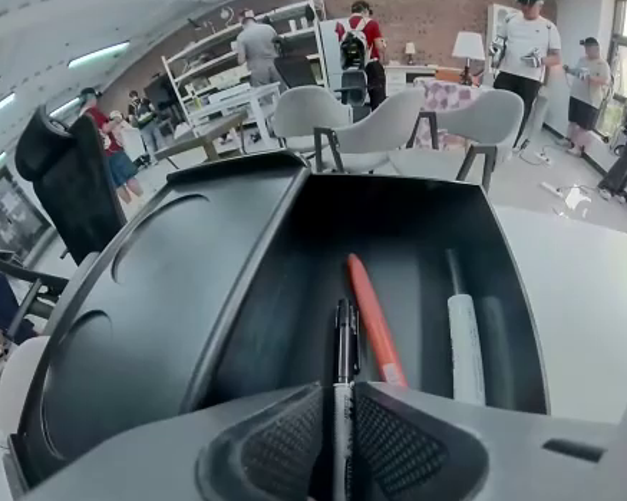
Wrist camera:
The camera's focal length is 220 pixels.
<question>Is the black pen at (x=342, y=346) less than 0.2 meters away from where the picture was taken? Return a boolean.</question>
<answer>true</answer>
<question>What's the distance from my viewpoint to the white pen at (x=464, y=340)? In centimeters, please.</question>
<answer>The camera is 9.1 centimeters from the white pen at (x=464, y=340).</answer>
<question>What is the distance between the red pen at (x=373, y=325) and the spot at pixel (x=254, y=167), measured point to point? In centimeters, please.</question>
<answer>Around 13.6 centimeters.</answer>
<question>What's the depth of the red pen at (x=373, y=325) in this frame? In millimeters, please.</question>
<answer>113 millimeters.</answer>
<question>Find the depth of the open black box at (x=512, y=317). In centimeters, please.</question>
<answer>6.8 centimeters from the camera.</answer>
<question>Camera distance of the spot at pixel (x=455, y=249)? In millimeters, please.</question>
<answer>Roughly 136 millimeters.</answer>
